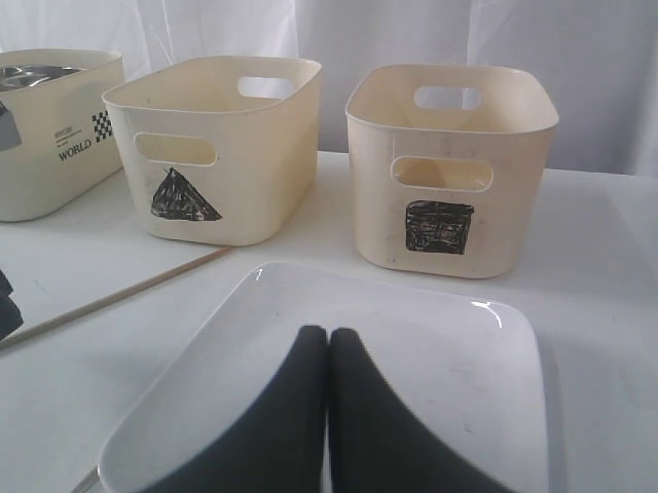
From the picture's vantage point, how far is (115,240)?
0.53 m

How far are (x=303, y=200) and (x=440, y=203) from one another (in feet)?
0.78

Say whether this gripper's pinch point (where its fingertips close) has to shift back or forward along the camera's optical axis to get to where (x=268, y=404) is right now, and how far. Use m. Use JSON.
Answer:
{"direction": "back", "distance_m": 0.039}

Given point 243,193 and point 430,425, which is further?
point 243,193

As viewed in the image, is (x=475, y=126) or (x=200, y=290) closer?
(x=200, y=290)

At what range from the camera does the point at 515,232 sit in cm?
41.9

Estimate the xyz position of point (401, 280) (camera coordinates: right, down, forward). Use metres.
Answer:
(0.066, 0.048, 0.456)

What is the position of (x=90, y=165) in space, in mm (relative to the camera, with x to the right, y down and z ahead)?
(-296, -77, 638)

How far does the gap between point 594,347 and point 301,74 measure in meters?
0.46

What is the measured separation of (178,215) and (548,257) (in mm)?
362

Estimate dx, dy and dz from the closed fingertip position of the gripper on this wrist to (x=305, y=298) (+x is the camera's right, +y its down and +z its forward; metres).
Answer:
(-0.019, 0.029, 0.311)

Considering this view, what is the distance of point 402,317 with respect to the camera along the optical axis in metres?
0.40

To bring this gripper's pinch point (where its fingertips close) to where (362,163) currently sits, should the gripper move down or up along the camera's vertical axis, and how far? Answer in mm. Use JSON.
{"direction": "up", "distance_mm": 85}

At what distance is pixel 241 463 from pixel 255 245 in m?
0.46

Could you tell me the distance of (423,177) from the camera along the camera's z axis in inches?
17.41

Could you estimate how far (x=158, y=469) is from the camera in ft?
0.96

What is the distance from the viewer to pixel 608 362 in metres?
0.36

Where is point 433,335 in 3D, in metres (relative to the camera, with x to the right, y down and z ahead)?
(0.080, 0.082, 0.385)

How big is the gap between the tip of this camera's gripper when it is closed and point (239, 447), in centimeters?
5.3

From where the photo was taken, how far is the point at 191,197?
0.49 metres

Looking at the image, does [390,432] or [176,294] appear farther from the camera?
[176,294]

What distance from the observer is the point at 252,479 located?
2.37 inches

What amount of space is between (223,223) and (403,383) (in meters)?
0.24

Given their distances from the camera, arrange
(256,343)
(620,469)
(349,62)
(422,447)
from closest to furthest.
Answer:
(422,447)
(620,469)
(256,343)
(349,62)

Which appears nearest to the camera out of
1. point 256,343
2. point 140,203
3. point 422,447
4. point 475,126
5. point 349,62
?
point 422,447

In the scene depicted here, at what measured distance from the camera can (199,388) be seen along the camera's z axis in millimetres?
344

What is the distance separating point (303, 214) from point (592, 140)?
43.2 centimetres
